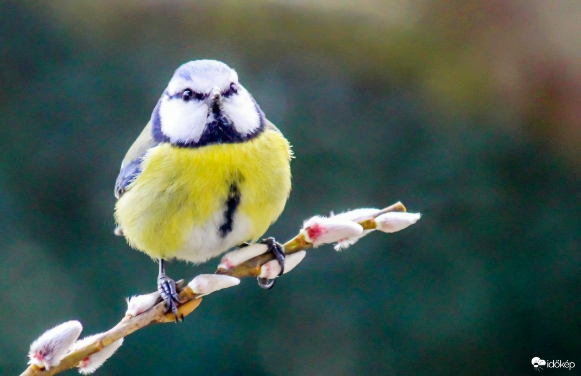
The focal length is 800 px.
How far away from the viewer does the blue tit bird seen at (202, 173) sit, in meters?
0.271 meters
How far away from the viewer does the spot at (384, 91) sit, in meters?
0.392 meters
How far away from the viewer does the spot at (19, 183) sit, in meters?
0.366 meters
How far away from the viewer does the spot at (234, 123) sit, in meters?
0.265 meters
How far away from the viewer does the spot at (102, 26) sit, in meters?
0.373 meters
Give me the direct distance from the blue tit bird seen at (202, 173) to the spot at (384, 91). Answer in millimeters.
150 millimeters
